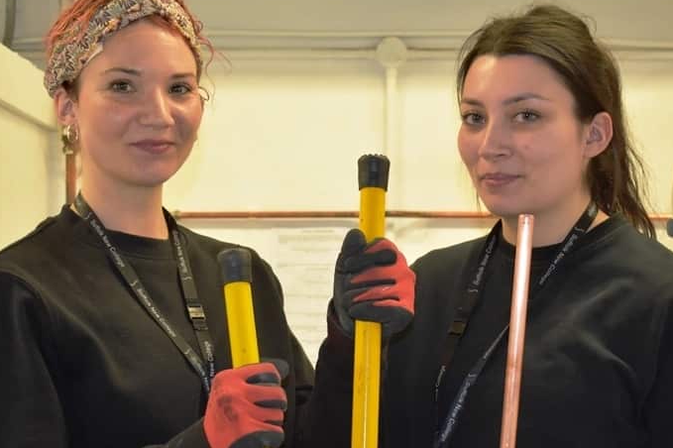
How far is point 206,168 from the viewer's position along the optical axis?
346 centimetres

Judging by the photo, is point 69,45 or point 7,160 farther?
point 7,160

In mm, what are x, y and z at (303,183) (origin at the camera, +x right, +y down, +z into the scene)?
(-125, -153, 3462)

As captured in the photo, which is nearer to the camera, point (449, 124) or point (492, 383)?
point (492, 383)

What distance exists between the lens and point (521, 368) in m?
1.30

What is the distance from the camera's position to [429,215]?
338 centimetres

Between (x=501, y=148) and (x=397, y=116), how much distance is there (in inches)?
82.2

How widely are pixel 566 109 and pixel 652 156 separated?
86.4 inches

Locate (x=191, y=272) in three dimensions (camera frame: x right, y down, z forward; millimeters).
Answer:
(-247, 82, 1537)

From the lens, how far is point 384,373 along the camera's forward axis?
1.48 meters

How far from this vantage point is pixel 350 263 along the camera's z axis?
1.28m

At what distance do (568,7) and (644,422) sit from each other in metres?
2.43

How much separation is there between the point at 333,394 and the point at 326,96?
2186mm

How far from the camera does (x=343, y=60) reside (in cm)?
349

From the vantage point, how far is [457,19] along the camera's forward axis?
11.4 feet

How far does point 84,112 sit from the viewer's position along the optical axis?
1.45m

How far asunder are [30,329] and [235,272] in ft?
0.99

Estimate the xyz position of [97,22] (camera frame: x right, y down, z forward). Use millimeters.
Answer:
(-379, -319, 1445)

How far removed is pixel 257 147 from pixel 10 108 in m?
0.91

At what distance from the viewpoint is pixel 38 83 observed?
315 centimetres

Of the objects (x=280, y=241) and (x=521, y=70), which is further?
(x=280, y=241)
